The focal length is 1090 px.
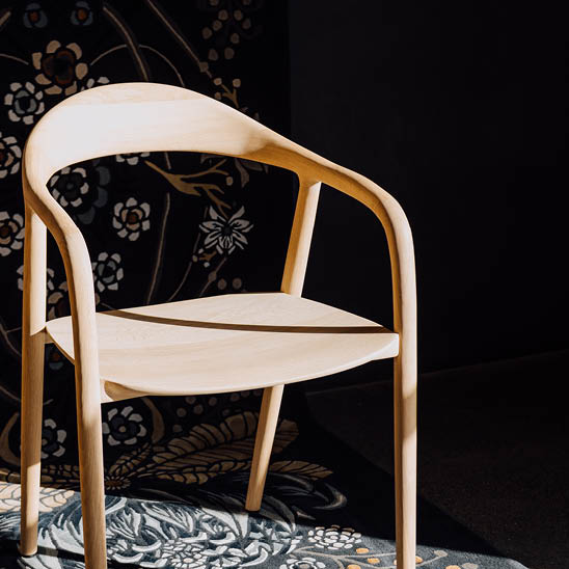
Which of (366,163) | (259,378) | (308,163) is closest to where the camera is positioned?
(259,378)

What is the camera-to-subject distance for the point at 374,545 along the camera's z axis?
183 centimetres

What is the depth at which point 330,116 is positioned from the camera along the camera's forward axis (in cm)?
234

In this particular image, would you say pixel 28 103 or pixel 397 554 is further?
pixel 28 103

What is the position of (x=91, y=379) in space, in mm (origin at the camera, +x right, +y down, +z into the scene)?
(-240, 118, 1359)

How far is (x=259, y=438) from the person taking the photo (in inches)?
75.5

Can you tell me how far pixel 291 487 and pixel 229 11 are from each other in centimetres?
91

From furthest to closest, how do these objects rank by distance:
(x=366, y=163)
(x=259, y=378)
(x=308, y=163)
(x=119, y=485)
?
(x=366, y=163), (x=119, y=485), (x=308, y=163), (x=259, y=378)

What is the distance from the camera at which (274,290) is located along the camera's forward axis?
7.41 ft

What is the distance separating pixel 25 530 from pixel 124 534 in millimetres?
170

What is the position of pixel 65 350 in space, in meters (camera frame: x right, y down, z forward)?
(-0.30, 0.09, 1.50)

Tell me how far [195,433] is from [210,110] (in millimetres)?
736

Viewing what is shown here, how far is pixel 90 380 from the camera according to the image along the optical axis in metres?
1.36

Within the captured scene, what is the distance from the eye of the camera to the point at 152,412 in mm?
2183

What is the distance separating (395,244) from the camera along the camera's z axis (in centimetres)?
153

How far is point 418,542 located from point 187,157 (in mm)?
840

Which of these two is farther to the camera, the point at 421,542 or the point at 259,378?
the point at 421,542

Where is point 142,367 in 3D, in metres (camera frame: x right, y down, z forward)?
(-0.19, 0.11, 1.44)

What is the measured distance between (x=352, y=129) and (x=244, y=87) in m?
0.33

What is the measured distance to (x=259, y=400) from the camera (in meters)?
2.28

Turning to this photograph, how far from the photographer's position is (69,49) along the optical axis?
1985 mm

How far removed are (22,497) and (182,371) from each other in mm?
497

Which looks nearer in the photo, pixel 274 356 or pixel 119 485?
pixel 274 356
